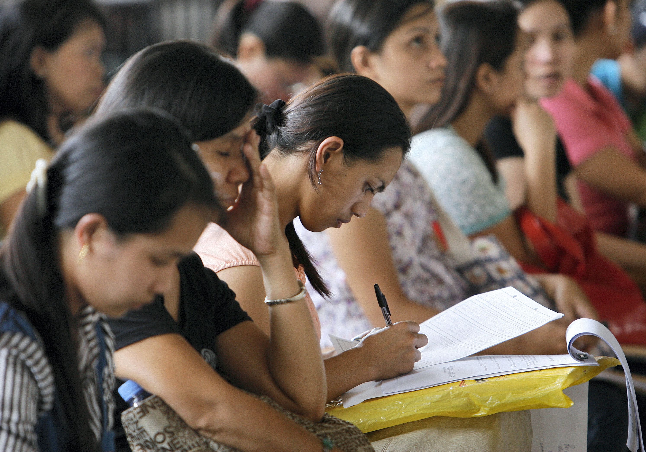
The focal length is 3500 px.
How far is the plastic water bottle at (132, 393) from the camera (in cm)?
459.7
